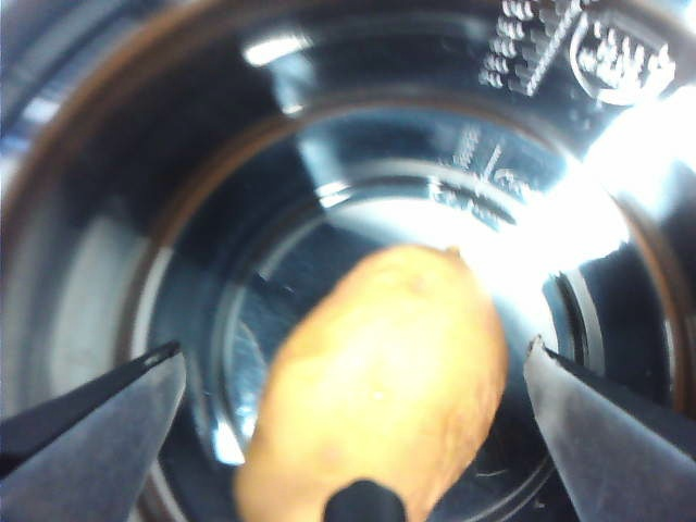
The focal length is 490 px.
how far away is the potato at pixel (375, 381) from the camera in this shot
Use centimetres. Approximately 11.5cm.
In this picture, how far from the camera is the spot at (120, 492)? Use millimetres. Approximately 90mm.
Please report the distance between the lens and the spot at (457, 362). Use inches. Estimated at 4.6in.
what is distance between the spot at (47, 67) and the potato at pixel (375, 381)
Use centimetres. Close to 11.5cm.
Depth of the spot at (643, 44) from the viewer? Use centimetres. Depth: 11.9cm.
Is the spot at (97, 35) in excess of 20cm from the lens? no
